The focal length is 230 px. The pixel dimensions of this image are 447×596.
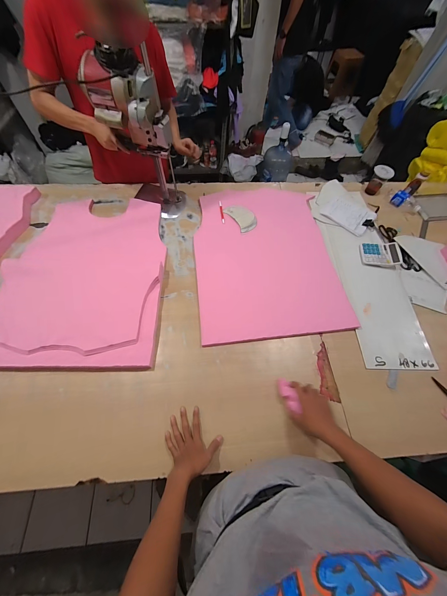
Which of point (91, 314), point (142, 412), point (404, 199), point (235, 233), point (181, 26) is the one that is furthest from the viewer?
point (181, 26)

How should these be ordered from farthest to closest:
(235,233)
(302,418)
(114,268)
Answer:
(235,233) → (114,268) → (302,418)

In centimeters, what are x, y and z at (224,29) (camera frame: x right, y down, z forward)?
(0.7, -149.1, 127.1)

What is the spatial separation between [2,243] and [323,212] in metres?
1.392

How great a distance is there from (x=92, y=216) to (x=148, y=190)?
0.288 meters

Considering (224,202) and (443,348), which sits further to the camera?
(224,202)

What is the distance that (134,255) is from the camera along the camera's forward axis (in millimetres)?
942

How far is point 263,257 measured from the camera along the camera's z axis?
3.115 ft

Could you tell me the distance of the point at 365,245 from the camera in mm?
1006

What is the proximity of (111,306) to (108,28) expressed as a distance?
801mm

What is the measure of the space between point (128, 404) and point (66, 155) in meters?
2.060

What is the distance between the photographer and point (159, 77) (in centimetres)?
92.1

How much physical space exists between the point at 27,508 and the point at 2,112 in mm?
2416

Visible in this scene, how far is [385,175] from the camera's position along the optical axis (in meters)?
1.127

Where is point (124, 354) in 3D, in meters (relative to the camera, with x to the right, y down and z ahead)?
(-0.313, 0.178, 0.720)

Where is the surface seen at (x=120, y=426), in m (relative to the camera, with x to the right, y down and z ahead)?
(-0.301, 0.375, 0.666)

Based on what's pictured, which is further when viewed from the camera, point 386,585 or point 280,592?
point 280,592

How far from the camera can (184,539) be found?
1.560ft

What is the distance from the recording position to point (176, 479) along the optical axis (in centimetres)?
48.3

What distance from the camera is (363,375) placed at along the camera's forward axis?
0.749 meters

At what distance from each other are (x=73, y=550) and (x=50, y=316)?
1141 mm

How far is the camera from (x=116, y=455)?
0.630 meters

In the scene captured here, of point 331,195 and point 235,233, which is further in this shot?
point 331,195
